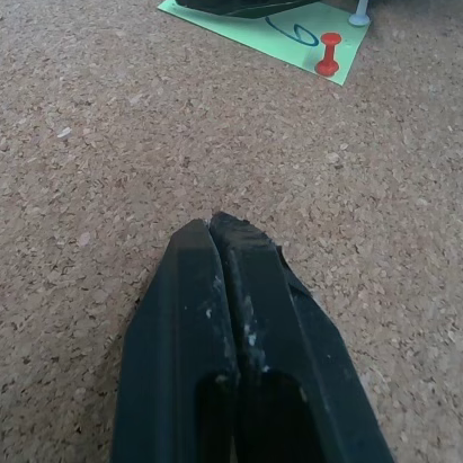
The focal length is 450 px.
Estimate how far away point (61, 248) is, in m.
0.102
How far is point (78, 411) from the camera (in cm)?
8.2
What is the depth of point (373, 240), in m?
0.113
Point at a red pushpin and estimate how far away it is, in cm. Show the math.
Position in the image: (329, 53)
Edges: (326, 75), (329, 33)
Span in pixels = √((329 - 326)² + (75 - 33)²) = 42 px
Actual span ≈ 1.4 cm
Depth = focal length × actual span / span in pixels = 450 × 1.4 / 42 = 15.0 cm
